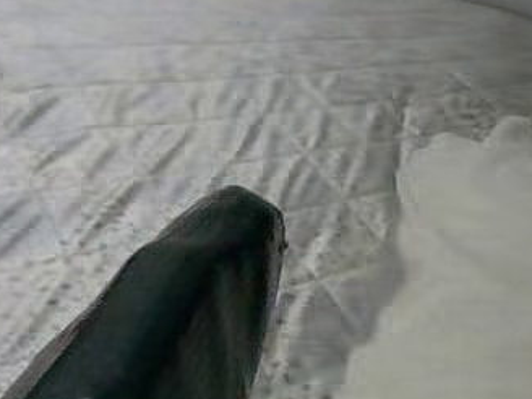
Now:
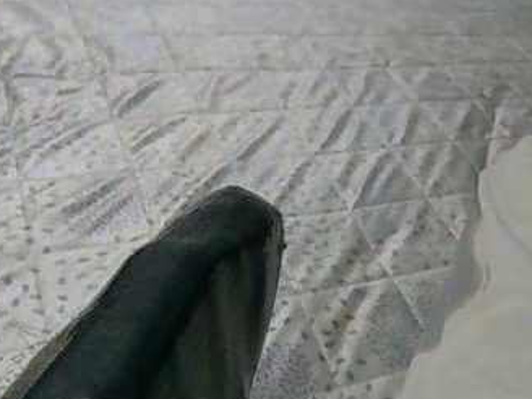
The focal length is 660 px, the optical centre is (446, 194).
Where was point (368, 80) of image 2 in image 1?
[277, 86]
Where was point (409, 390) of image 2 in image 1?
[349, 385]
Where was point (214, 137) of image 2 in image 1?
[122, 151]
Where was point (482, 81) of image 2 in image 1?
[388, 83]
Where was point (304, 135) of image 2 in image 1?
[216, 145]
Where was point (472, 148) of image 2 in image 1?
[385, 148]
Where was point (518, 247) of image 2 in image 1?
[441, 240]
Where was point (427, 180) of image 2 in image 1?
[344, 183]
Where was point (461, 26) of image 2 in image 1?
[363, 29]
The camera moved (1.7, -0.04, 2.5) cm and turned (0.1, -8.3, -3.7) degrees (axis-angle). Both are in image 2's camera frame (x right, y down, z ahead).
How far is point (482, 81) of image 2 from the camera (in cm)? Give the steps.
Match in image 1: (388, 83)
Lens distortion: small
Without the rotation = (388, 83) rotated by (-0.1, 8.3, 3.7) degrees = (491, 84)
Shift in x = 491 − 482 = 9 px, too small to triangulate
Depth ≈ 100.4 cm
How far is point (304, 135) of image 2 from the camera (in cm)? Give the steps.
Match in image 1: (216, 145)
Lens distortion: small
Without the rotation = (216, 145) rotated by (-0.1, 8.3, 3.7) degrees = (322, 137)
Shift in x = 322 − 304 = 18 px
Pixels from centre = 322 − 446 = -124 px
Depth = (focal length × move right − pixels from centre × move ahead) ÷ shift = (660 × 1.7 − (-124) × 2.5) ÷ 18 = (1122 − (-310)) ÷ 18 = 1432 ÷ 18 = 79.6 cm
